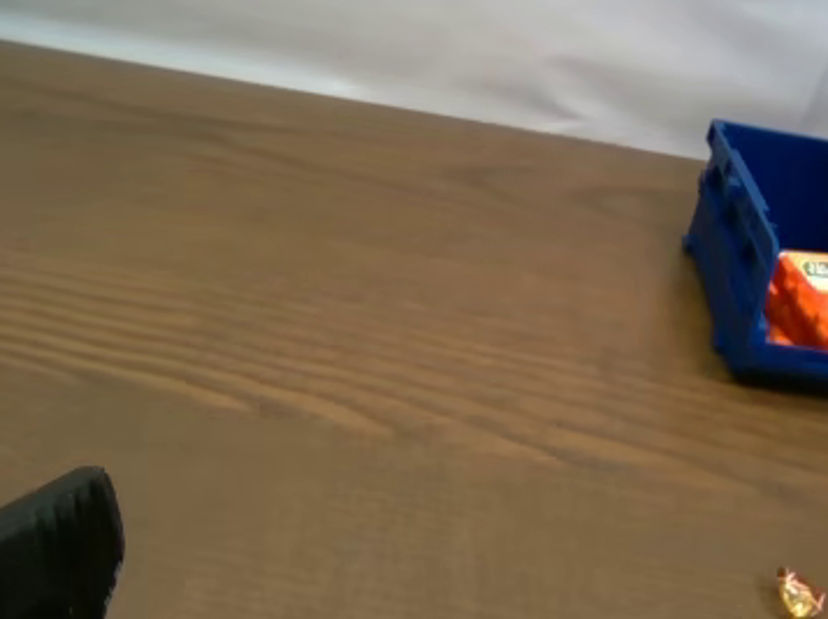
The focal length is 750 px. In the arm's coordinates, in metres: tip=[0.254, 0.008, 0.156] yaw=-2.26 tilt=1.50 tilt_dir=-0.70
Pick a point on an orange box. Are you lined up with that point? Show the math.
Orange box: at (824, 316)
Where the gripper would land if it went straight down: below the image
Offset right in the image ≈ 0.181 m
Offset up in the image ≈ 0.246 m
Image right, in the arm's axes = (cos(yaw), sin(yaw)) = (cos(-2.26), sin(-2.26)) = (-0.636, -0.772)
Image up, in the arm's axes = (-sin(yaw), cos(yaw)) = (0.772, -0.636)
Move = offset right × image right + offset up × image up = 0.181 × (-0.636, -0.772) + 0.246 × (0.772, -0.636) = (0.075, -0.296) m
Goal = tip + move = (0.254, 0.008) + (0.075, -0.296) = (0.329, -0.288) m
Length of the move = √(0.075² + (-0.296)²) = 0.305 m
Lined up (within 0.02 m)? 0.305 ≥ 0.02, so no
